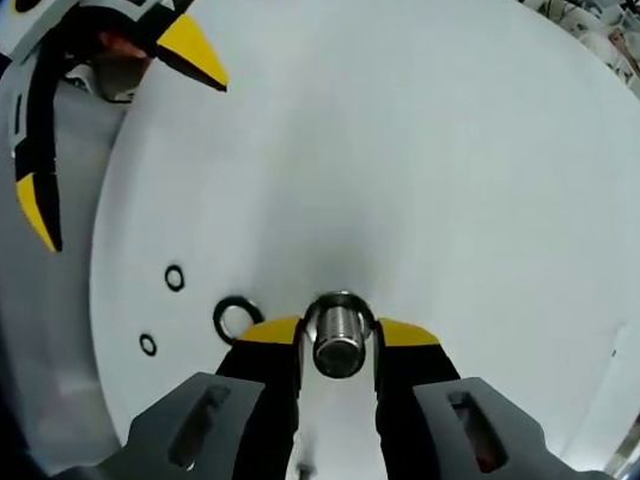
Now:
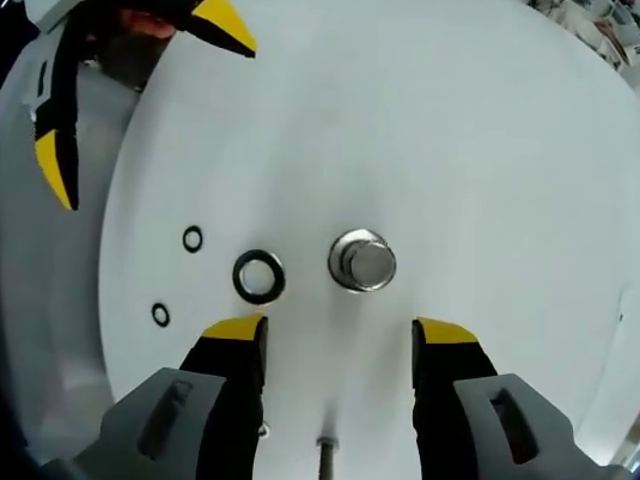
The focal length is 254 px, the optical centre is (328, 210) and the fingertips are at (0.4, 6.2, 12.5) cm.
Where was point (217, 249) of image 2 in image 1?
[198, 290]
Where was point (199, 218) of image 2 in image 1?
[181, 254]
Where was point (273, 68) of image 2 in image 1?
[258, 91]
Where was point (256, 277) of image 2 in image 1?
[235, 322]
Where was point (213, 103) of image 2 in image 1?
[193, 134]
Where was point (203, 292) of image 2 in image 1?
[187, 329]
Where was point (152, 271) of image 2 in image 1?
[139, 305]
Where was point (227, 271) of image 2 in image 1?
[208, 313]
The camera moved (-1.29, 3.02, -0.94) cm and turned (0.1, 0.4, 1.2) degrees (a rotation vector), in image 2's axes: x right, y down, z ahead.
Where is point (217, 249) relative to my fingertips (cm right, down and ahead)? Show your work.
Same point in image 1: (198, 290)
Lens distortion: too large to triangulate
Depth by eye ~ 15.6 cm
Right of the camera ~ -7.4 cm
Down from the camera ~ 2.6 cm
From the fingertips = (right, down, depth) - fingertips = (-7.4, 2.6, 15.6) - (0.4, 6.2, 12.5) = (-7.8, -3.6, 3.1) cm
Is that point where the fingertips would close? no
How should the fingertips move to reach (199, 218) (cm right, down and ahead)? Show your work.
Same point in image 1: (181, 254)
Lens distortion: too large to triangulate
Depth by eye ~ 16.1 cm
Right of the camera ~ -9.1 cm
Down from the camera ~ 0.6 cm
From the fingertips = (right, down, depth) - fingertips = (-9.1, 0.6, 16.1) - (0.4, 6.2, 12.5) = (-9.5, -5.6, 3.6) cm
Is that point where the fingertips would close? no
